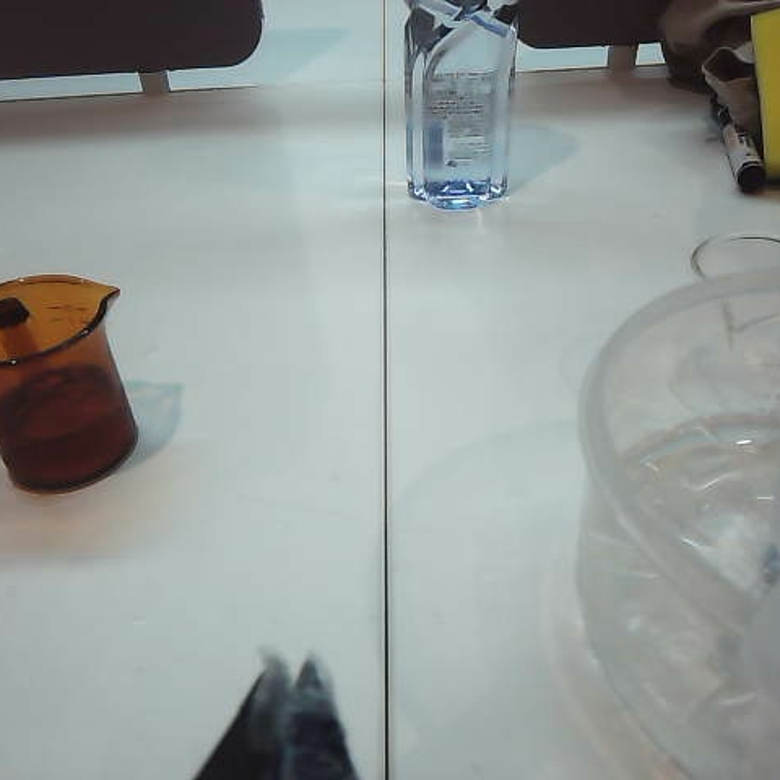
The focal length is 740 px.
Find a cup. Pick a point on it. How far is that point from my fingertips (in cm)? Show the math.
Where the fingertips would meet: at (294, 675), depth ≈ 9.6 cm
Cup: at (38, 392), depth ≈ 25.3 cm
Ahead = object depth - fingertip depth = 25.3 - 9.6 = 15.7 cm
Right of the fingertips ≈ -10.2 cm
Down from the fingertips ≈ -3.6 cm
Distance = √(ahead² + right² + down²) = √(15.7² + (-10.2)² + (-3.6)²) = 19.1 cm
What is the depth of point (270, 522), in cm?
26.1
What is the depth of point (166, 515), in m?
0.27
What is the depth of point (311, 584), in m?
0.24
